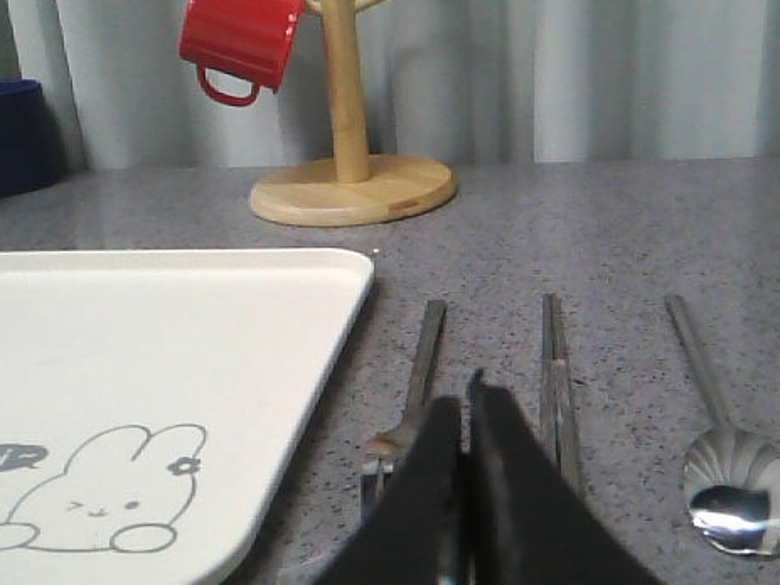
Prompt: Locate a fork and estimate the distance from the camera (cm). Format: JSON
Response: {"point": [422, 363], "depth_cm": 37}

Prompt: tray visible? Format: JSON
Response: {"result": true}

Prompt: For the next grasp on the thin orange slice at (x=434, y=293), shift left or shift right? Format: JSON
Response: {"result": null}

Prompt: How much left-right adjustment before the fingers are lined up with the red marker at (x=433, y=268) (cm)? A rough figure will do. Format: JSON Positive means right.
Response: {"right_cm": null}

Prompt: From the tips of the fingers, how far is it to the spoon at (x=742, y=493) (cm)? A rough figure will do. Format: JSON
Response: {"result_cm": 18}

